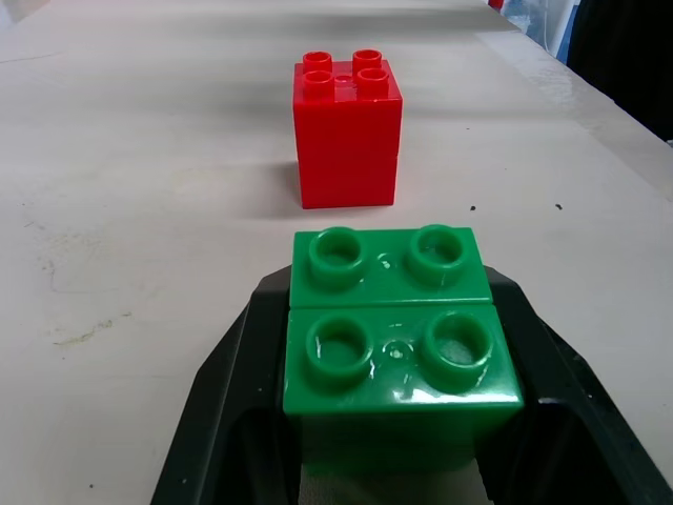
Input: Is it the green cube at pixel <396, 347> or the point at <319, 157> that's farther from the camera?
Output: The point at <319, 157>
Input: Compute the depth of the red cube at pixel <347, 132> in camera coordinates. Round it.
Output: About 12 cm
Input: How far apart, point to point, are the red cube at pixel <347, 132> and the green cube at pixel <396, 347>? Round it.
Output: About 7 cm
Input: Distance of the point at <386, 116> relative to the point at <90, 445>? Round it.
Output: About 11 cm
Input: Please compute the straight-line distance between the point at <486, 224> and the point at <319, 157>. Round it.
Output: About 6 cm
